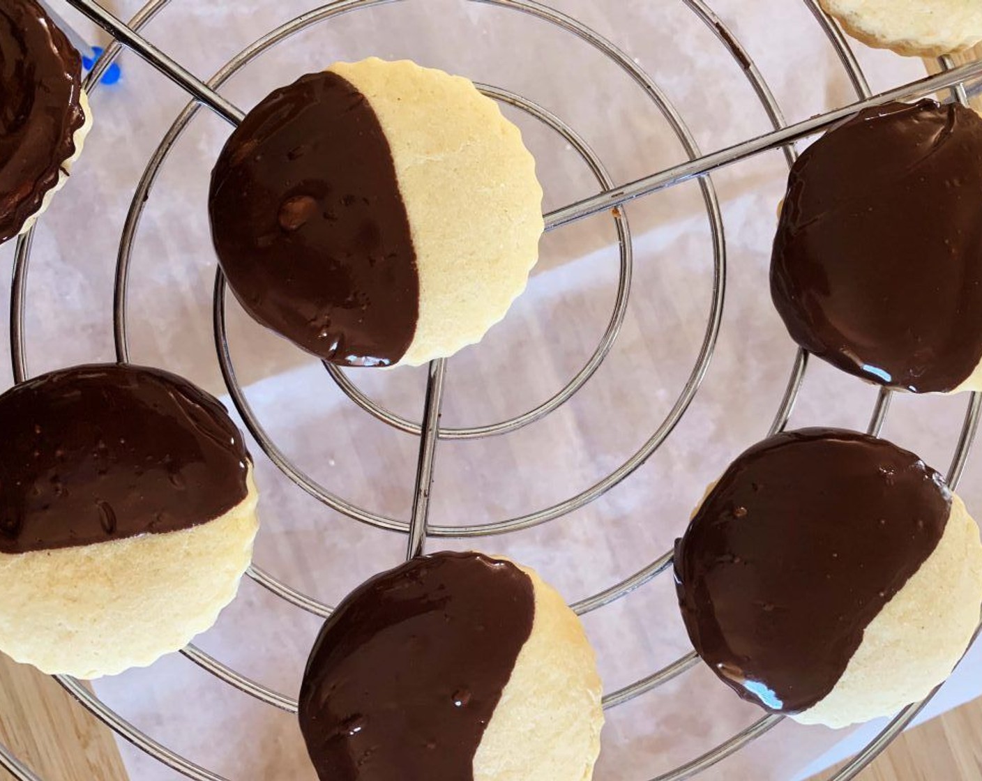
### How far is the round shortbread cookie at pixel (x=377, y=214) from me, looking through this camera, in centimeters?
25.8 cm

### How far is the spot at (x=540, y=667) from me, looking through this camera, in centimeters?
26.8 cm

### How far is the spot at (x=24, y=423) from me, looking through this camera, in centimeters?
26.1 cm

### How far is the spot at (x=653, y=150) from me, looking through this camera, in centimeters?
34.2 cm

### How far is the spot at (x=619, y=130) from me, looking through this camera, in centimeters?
34.2 cm

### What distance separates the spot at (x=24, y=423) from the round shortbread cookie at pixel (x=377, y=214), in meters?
0.075 m

